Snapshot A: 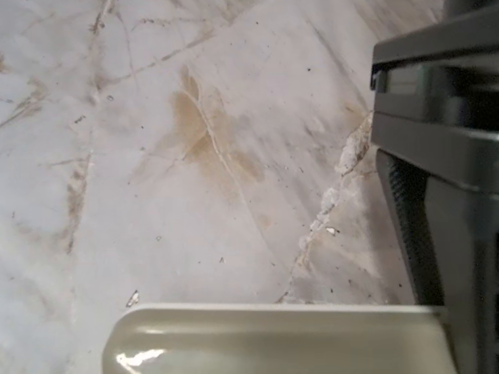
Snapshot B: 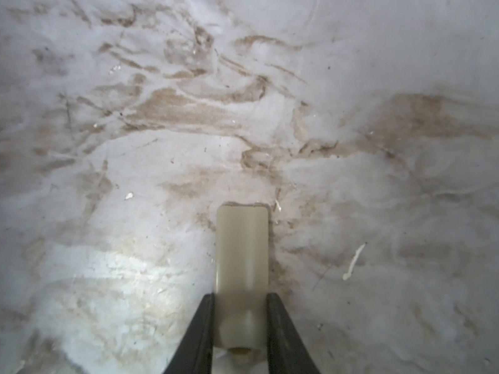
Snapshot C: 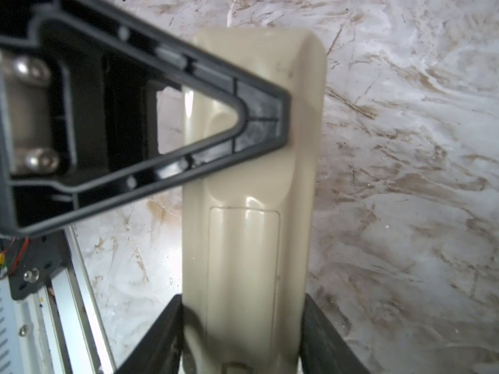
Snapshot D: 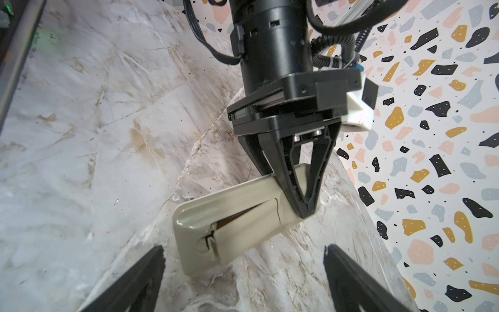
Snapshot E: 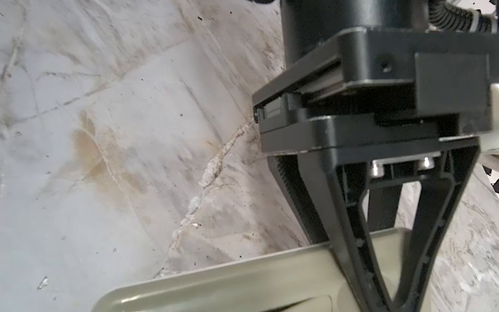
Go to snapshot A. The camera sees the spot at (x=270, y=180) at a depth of 18.4 centimetres.
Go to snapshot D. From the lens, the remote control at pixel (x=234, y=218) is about 12.4 centimetres away.
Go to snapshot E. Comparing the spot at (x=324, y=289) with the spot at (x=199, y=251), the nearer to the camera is the spot at (x=324, y=289).
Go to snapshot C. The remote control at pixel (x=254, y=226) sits 7.0 centimetres from the camera.
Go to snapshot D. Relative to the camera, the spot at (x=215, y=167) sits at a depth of 26.1 centimetres.
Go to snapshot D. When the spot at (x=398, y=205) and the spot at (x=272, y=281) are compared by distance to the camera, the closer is the spot at (x=272, y=281).
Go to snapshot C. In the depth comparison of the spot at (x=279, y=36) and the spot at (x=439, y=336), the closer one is the spot at (x=279, y=36).
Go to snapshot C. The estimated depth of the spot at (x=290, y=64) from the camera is 6.3 centimetres.
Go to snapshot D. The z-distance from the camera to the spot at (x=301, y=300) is 24.2 centimetres.
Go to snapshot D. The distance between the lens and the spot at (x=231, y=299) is 18.9 centimetres.
